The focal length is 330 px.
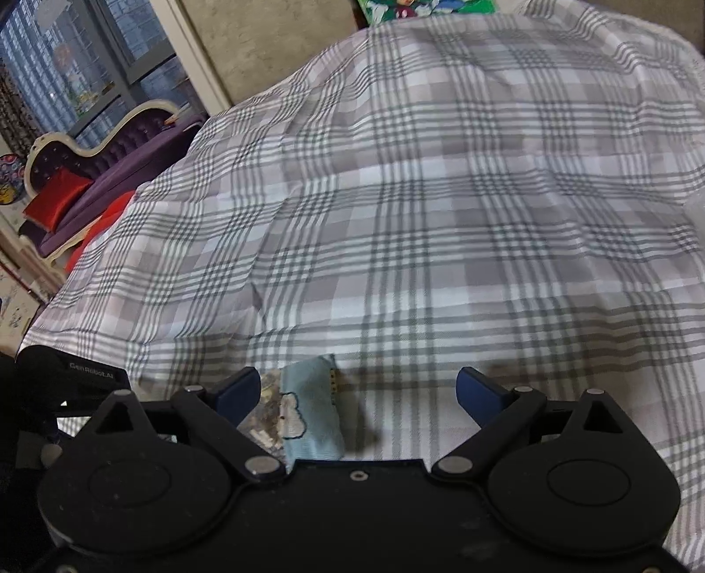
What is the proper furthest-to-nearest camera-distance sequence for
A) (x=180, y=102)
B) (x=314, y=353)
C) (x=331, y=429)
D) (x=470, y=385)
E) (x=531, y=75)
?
(x=180, y=102) → (x=531, y=75) → (x=314, y=353) → (x=331, y=429) → (x=470, y=385)

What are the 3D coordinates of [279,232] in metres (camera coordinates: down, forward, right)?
(-0.059, 0.323, -0.083)

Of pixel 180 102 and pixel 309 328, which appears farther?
pixel 180 102

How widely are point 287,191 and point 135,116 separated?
1.67 m

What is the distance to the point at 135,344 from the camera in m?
0.30

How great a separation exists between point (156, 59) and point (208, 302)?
1.81 m

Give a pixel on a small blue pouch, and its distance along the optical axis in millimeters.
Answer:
(313, 414), 157 millimeters

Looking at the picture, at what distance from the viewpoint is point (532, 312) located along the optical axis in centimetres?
18.9

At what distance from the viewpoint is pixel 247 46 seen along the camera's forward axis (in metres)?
0.52

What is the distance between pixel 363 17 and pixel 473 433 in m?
0.68

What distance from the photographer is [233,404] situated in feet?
0.33

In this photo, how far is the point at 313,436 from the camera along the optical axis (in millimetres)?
146

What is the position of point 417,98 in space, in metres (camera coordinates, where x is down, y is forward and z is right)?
(-0.209, 0.311, 0.061)

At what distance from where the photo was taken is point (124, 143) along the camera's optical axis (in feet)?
4.46

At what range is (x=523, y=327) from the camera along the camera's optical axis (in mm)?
184

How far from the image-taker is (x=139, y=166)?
101.6 centimetres

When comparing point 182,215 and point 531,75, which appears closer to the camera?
point 531,75

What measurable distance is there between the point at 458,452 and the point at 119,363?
0.38 m
